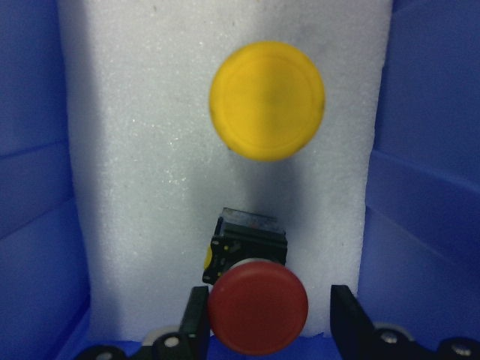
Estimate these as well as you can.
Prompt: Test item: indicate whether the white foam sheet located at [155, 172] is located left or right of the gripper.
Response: left

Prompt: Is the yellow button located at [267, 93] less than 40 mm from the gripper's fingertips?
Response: no

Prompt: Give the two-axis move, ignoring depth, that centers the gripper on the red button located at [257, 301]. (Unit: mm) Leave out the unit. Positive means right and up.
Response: -6, 14

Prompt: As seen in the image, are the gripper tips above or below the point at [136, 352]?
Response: above

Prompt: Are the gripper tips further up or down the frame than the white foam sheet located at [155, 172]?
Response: down

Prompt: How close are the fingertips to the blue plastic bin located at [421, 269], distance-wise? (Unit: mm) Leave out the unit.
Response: 70

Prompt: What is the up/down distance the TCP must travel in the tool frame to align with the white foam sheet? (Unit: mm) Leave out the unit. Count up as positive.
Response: 59

